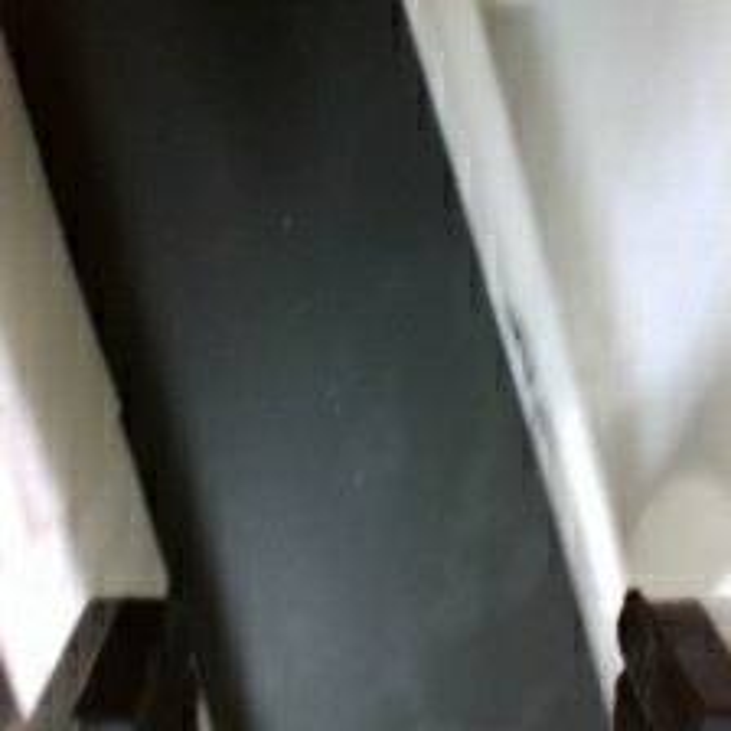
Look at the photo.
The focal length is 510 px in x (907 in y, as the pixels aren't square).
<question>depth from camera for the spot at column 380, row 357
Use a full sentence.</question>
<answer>The distance from the camera to the spot at column 380, row 357 is 0.133 m.</answer>
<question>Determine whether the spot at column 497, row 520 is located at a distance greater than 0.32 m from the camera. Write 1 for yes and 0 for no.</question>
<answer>0</answer>
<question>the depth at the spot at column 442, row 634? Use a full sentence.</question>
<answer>The camera sees the spot at column 442, row 634 at a depth of 0.148 m.</answer>
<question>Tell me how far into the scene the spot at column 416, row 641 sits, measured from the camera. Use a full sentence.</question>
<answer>Seen from the camera, the spot at column 416, row 641 lies at a depth of 0.148 m.</answer>
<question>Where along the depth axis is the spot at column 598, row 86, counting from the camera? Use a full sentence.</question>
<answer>The spot at column 598, row 86 appears at a camera distance of 0.124 m.</answer>
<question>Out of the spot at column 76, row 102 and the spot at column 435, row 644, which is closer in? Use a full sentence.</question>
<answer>Comparing the spot at column 76, row 102 with the spot at column 435, row 644, the nearer to the camera is the spot at column 76, row 102.</answer>
